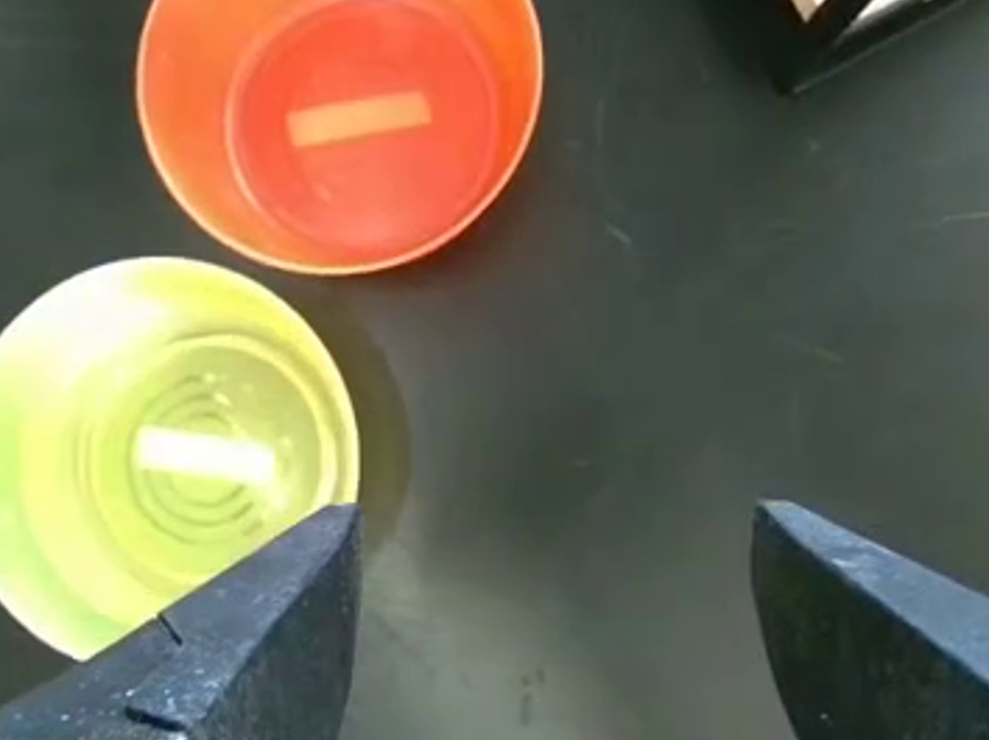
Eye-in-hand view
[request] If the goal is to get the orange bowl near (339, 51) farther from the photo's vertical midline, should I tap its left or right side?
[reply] right
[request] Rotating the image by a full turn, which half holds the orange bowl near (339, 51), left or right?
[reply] left
